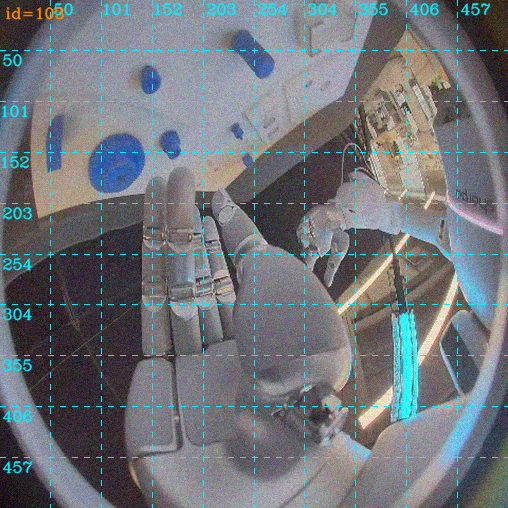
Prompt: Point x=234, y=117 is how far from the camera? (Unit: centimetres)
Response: 16.5 cm.

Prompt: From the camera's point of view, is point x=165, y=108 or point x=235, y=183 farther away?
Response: Point x=235, y=183.

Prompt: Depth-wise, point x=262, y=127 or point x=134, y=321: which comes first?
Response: Point x=262, y=127.

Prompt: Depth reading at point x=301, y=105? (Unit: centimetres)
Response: 19.8 cm.

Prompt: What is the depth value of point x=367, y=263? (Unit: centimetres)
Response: 120.3 cm.

